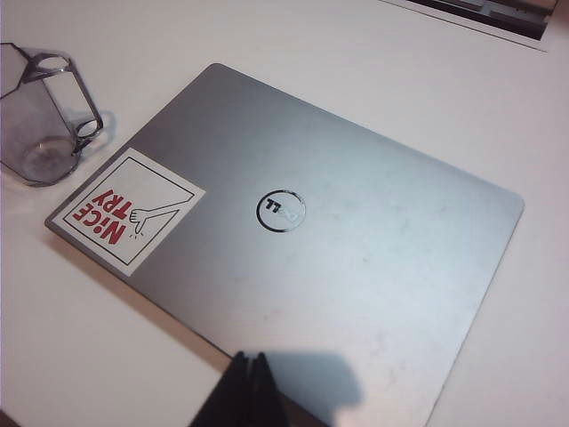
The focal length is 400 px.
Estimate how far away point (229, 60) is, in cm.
45.5
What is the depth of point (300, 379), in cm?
26.5
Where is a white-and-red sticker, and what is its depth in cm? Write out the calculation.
Position in the image: (137, 200)
Opposite edges: (90, 248), (164, 168)
Apparent size = sqrt((164 - 90)**2 + (248 - 168)**2) = 109 px
True size ~ 8.9 cm
Depth = focal length * true size / apparent size = 400 * 8.9 / 109 = 32.7 cm
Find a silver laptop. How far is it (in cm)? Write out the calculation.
Position in the image: (297, 236)
Opposite edges: (104, 165), (468, 330)
Apparent size = sqrt((468 - 104)**2 + (330 - 165)**2) = 400 px
True size ~ 32.1 cm
Depth = focal length * true size / apparent size = 400 * 32.1 / 400 = 32.1 cm
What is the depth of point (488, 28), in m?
0.46
